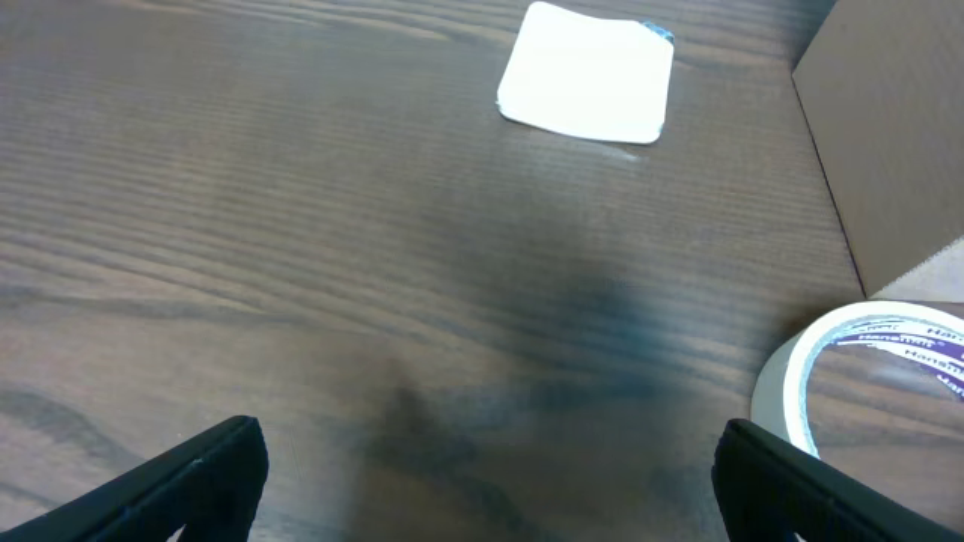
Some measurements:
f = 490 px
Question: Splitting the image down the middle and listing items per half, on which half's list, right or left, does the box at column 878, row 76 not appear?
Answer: left

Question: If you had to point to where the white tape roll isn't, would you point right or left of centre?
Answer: left

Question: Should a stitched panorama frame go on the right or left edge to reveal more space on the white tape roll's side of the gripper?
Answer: right

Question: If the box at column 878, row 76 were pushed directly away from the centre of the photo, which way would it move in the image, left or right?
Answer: right

